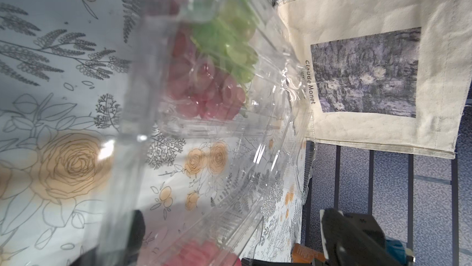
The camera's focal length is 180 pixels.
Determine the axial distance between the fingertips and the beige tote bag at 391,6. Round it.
Approx. 10 in

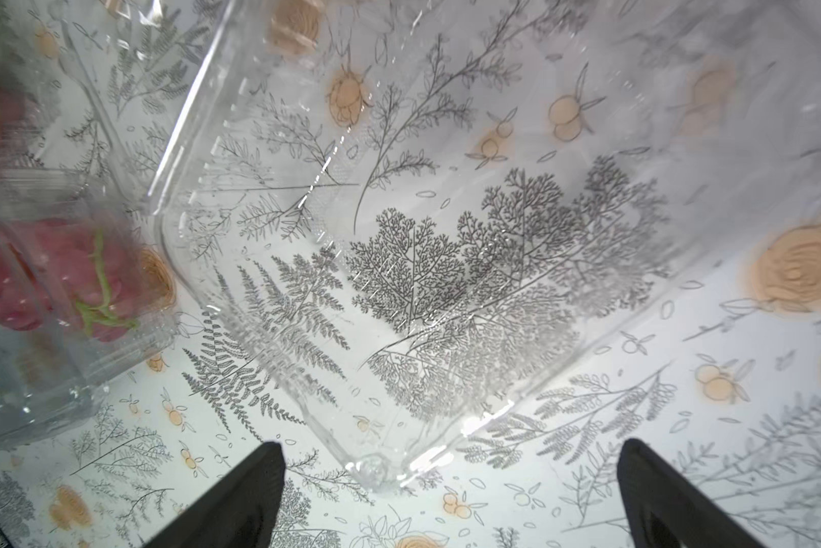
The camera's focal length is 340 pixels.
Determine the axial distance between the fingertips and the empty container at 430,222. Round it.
Approx. 3 in

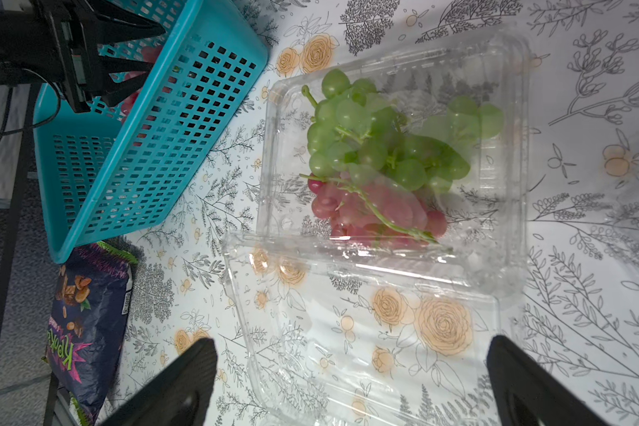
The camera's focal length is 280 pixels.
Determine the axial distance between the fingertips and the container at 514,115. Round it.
Approx. 5 in

